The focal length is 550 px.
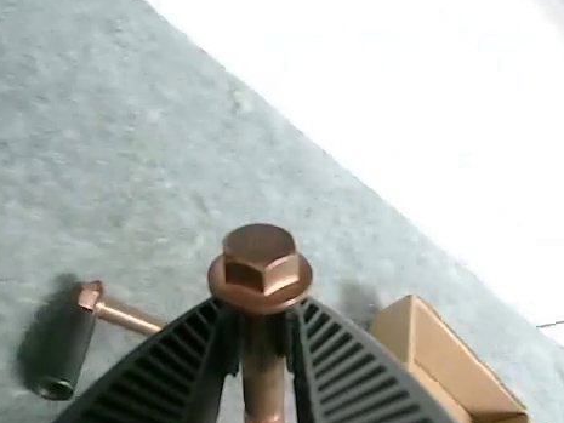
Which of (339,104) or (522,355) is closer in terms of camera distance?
(339,104)

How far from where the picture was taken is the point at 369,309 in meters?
0.430

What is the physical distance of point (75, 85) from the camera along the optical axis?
1.039ft

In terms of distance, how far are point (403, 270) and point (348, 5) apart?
9.41 inches

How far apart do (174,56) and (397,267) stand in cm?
26.9

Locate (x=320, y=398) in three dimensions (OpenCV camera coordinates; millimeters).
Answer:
(7, 32, 93)

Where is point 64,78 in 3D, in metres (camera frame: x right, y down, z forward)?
(-0.125, -0.076, 0.313)

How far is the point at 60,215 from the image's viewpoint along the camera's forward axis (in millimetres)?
259

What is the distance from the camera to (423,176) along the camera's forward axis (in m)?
0.550

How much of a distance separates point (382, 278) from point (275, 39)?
0.719 ft

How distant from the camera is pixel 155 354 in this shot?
10.5 centimetres

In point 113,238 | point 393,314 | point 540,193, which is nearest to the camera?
point 113,238

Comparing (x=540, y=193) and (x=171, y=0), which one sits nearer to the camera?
(x=171, y=0)

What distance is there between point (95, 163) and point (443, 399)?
12.68 inches

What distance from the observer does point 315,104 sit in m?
0.490

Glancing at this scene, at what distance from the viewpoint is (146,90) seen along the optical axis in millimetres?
363

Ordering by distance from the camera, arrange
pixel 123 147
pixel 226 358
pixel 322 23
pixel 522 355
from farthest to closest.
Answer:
pixel 522 355
pixel 322 23
pixel 123 147
pixel 226 358

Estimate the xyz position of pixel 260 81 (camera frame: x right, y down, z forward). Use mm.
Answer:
(-19, -111, 473)

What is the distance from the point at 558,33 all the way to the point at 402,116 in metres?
0.135

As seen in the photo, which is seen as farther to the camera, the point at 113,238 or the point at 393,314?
the point at 393,314

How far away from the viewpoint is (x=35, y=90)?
29.1 centimetres

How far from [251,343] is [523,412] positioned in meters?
0.405

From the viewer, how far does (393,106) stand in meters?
0.493
